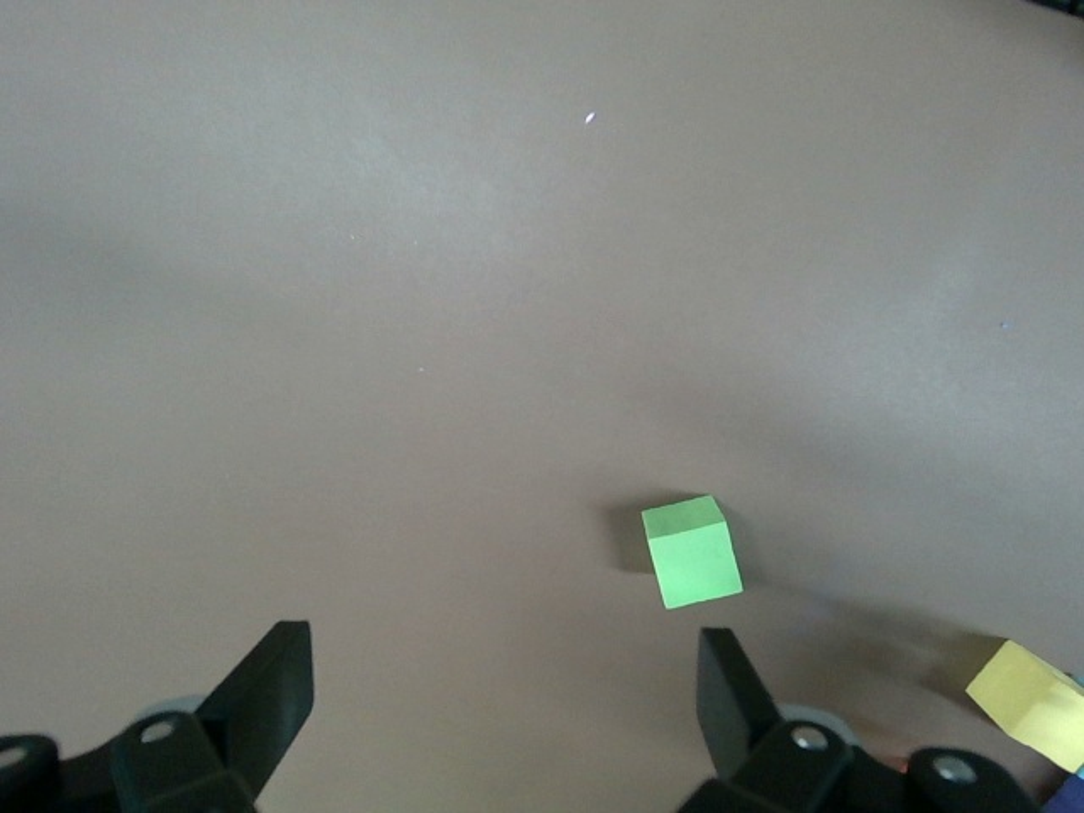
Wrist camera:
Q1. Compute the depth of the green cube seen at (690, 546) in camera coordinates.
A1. 496 millimeters

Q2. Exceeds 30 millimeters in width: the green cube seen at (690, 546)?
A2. yes

